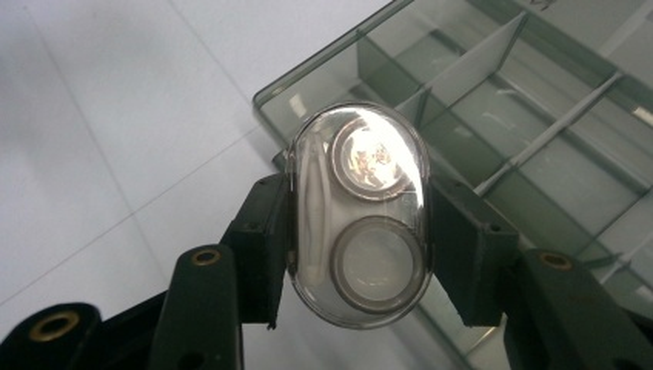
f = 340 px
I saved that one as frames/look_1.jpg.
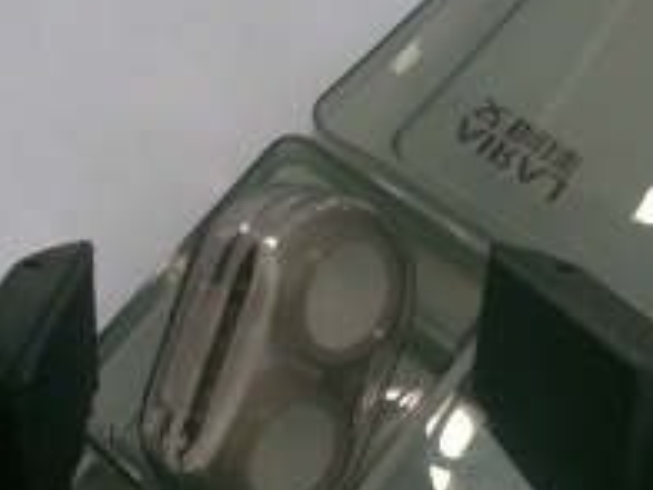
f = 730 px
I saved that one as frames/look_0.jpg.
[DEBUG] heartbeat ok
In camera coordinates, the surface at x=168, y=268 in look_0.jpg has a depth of 164 mm.
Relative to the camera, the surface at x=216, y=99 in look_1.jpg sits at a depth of 211 mm.
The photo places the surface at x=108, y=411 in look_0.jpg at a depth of 150 mm.
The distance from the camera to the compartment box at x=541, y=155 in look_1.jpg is 172 mm.
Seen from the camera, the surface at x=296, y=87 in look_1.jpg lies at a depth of 167 mm.
